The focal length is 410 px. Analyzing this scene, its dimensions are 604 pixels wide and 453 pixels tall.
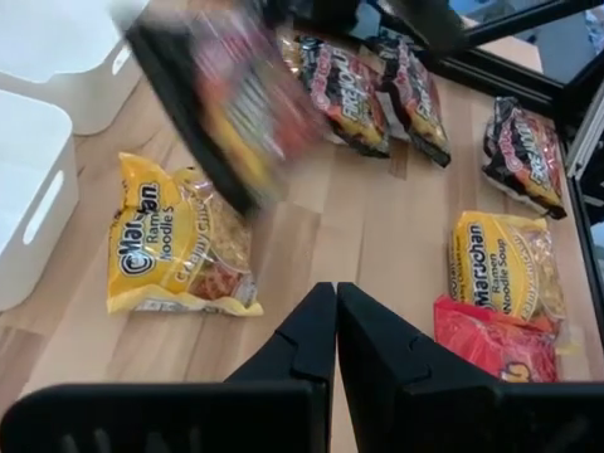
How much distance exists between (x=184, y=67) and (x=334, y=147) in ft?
0.862

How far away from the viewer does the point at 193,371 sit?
30.1cm

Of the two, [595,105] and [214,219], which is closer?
[214,219]

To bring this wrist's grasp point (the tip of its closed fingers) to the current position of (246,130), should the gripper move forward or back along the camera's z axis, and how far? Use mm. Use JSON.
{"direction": "forward", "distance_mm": 122}

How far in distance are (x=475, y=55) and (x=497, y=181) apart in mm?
248

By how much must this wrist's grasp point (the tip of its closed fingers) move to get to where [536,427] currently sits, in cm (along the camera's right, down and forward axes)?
(1.2, -0.2, -7.4)

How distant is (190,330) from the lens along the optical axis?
0.315 metres

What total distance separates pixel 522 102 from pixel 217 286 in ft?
1.784

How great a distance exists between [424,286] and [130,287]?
267mm

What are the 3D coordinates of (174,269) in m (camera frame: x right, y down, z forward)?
(-0.092, 0.031, 0.290)

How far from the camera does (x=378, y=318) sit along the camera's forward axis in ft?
0.268

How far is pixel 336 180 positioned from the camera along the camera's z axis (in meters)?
0.435

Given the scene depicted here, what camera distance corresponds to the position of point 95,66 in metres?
0.316

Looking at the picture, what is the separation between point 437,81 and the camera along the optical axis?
581mm

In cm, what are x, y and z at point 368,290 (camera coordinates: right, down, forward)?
(6.1, 5.9, 37.8)

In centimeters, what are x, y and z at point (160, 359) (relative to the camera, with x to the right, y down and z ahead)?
(-10.5, 9.8, 29.9)

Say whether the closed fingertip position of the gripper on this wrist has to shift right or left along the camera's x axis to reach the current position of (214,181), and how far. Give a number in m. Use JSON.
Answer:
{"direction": "left", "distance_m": 0.060}

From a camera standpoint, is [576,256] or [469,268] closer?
[469,268]

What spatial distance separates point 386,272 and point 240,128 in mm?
224

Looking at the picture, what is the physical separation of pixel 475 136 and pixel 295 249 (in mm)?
318

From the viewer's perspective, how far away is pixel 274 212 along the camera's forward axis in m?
0.393

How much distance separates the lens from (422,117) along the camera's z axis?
458mm

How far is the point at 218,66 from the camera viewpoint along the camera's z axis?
0.224m

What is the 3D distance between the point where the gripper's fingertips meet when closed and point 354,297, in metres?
0.015

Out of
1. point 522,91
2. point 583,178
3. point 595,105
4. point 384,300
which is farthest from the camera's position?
point 583,178

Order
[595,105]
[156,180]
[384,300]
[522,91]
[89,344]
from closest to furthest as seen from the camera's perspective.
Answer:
1. [89,344]
2. [156,180]
3. [384,300]
4. [595,105]
5. [522,91]

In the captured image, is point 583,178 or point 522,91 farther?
point 583,178
